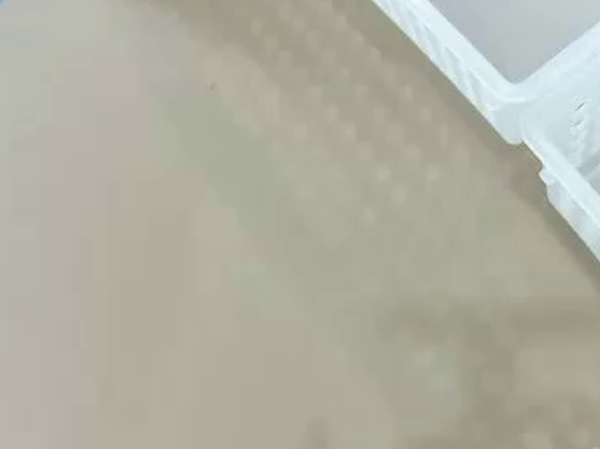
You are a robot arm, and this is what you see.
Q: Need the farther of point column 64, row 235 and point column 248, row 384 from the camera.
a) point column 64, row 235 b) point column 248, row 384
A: a) point column 64, row 235
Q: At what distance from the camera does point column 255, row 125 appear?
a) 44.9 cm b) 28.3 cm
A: b) 28.3 cm
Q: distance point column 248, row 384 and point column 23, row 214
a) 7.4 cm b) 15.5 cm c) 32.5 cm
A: b) 15.5 cm
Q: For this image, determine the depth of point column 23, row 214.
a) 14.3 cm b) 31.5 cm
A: b) 31.5 cm
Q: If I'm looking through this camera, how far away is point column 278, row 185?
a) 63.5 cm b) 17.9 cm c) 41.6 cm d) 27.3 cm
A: d) 27.3 cm
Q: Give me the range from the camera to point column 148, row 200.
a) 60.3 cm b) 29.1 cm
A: b) 29.1 cm
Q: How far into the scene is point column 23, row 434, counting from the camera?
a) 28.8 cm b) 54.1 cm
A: a) 28.8 cm
